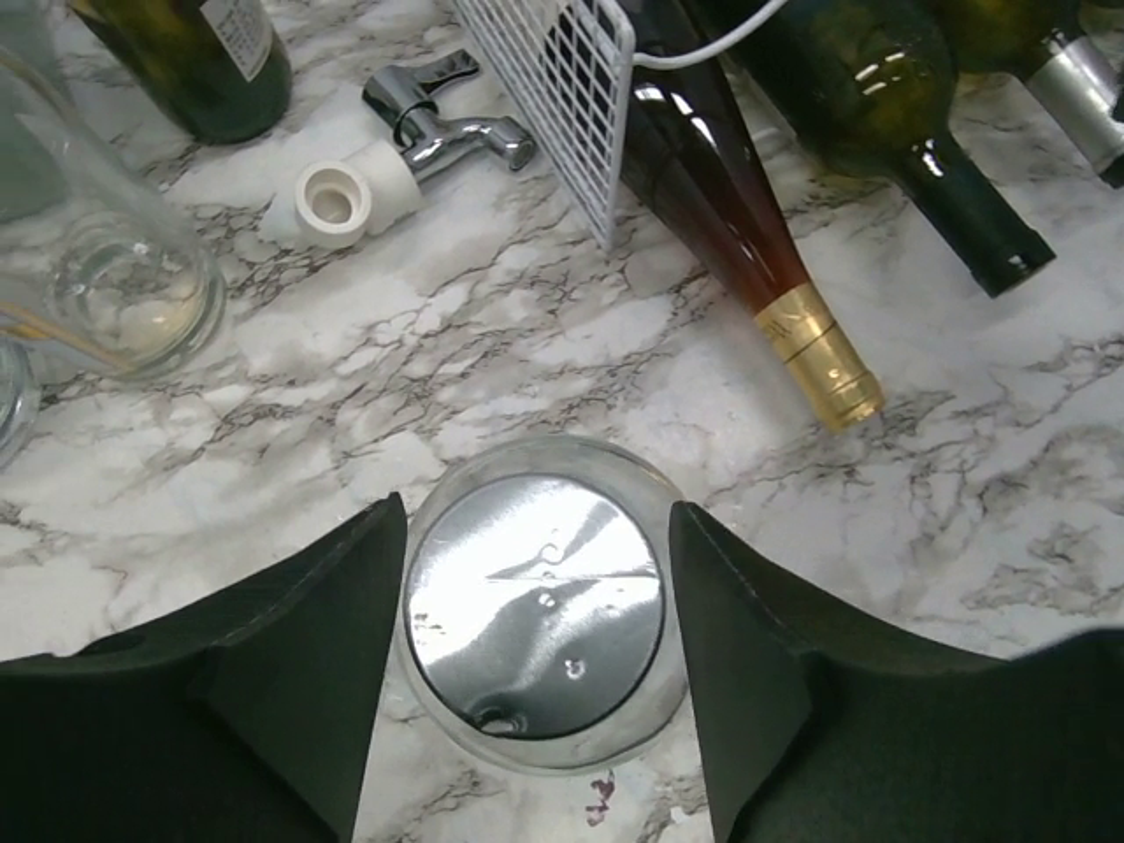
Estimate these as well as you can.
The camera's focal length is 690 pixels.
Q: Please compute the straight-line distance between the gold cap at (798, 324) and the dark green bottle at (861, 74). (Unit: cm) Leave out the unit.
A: 12
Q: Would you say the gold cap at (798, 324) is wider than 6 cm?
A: No.
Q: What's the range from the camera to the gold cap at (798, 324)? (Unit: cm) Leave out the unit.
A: 29
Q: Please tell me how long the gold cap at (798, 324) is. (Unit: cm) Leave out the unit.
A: 6
